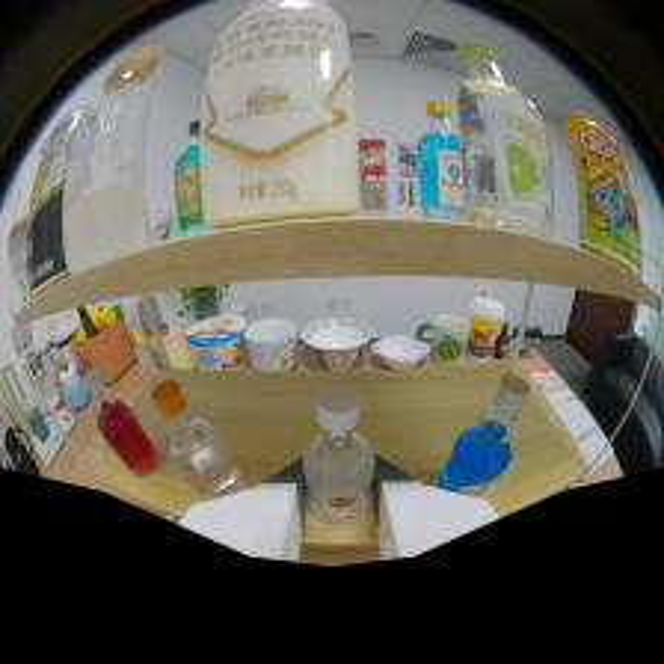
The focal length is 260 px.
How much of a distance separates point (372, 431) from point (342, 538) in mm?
101

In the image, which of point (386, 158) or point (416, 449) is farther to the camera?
point (386, 158)

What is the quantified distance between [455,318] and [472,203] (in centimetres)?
55.8

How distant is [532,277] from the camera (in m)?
0.05

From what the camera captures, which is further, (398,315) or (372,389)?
(398,315)

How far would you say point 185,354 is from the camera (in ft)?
1.79

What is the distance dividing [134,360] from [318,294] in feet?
4.91

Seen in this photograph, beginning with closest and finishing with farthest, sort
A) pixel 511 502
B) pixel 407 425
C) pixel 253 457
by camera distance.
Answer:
1. pixel 511 502
2. pixel 253 457
3. pixel 407 425

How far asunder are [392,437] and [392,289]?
1826mm

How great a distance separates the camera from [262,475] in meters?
0.17

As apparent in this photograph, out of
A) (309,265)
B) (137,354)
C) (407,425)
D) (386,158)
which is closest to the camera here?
(309,265)

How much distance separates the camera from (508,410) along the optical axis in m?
0.10

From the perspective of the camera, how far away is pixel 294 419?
0.749 feet

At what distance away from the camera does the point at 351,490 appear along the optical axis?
107 mm

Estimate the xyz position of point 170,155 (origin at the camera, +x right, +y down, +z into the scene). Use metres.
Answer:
(-0.993, -1.097, 1.043)

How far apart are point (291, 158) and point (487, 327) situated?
0.59m

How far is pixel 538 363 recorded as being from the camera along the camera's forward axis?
0.53 metres

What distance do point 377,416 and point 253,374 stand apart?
154 mm

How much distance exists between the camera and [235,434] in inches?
8.27

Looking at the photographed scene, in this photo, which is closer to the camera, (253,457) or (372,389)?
(253,457)

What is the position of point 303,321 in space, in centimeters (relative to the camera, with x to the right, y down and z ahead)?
(-22.6, -9.8, 206.0)

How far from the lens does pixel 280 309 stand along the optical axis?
2025 millimetres

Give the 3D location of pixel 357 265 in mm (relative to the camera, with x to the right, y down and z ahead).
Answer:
(5, -13, 48)
